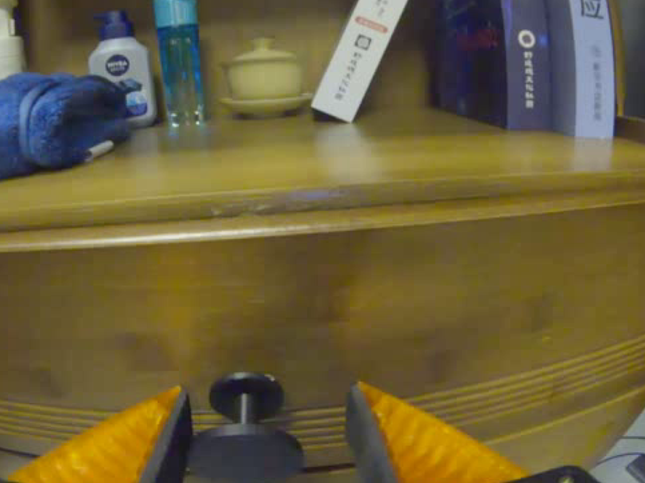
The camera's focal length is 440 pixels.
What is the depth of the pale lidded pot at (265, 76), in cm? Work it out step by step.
Real size ≈ 7.1 cm
Opposite edges: (224, 82), (304, 74)
Apparent size = √((304 − 224)² + (82 − 74)²) = 80 px
Distance from the camera = focal length × real size ÷ apparent size = 440 × 7.1 ÷ 80 = 39.0 cm
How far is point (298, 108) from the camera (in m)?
0.385
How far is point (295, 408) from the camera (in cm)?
14.9
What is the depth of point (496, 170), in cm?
14.7
